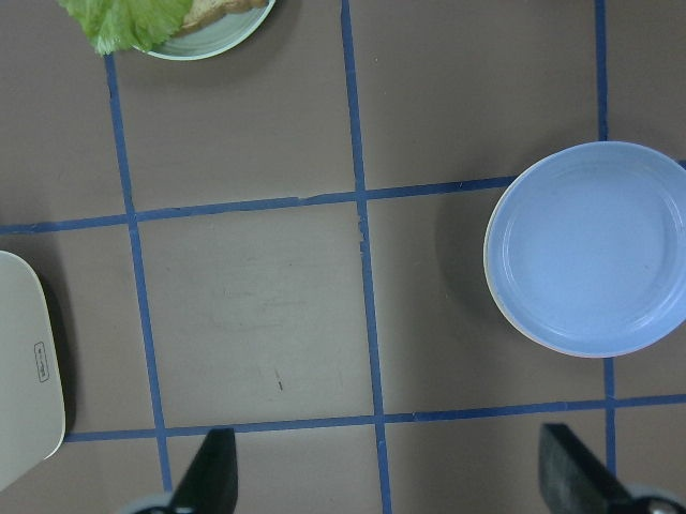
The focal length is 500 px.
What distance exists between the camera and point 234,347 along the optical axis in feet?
1.749

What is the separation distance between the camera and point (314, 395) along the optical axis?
1.755 ft

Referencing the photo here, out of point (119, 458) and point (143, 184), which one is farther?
point (119, 458)

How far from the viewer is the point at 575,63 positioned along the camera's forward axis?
479 mm

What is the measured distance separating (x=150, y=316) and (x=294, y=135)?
246mm

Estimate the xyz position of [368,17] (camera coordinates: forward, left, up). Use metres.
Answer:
(0.485, -0.022, 0.236)

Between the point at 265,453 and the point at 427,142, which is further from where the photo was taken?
the point at 265,453

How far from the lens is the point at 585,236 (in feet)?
1.617

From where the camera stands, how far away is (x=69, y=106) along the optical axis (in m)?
0.511

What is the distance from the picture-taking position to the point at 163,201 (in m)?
0.518

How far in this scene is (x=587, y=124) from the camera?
1.594 feet

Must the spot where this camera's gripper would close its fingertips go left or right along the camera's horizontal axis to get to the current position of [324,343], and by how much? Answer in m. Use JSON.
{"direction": "left", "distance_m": 0.035}

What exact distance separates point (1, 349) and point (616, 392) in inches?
23.74

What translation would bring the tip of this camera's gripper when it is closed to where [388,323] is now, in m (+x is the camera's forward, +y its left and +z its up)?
(0.361, -0.032, -0.011)

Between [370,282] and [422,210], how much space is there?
91 mm

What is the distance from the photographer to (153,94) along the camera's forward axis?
505 millimetres

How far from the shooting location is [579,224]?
49.1 centimetres

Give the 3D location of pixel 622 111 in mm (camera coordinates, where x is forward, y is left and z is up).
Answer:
(483, -269, 143)

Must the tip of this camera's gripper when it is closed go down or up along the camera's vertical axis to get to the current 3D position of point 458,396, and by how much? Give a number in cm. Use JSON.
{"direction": "down", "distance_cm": 8.9}

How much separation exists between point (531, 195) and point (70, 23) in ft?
1.613

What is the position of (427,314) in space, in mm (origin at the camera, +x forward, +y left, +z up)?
(518, -85, -58)

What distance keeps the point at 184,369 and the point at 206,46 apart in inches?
13.17

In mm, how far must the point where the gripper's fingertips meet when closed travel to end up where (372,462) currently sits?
414

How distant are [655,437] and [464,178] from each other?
33.9 centimetres
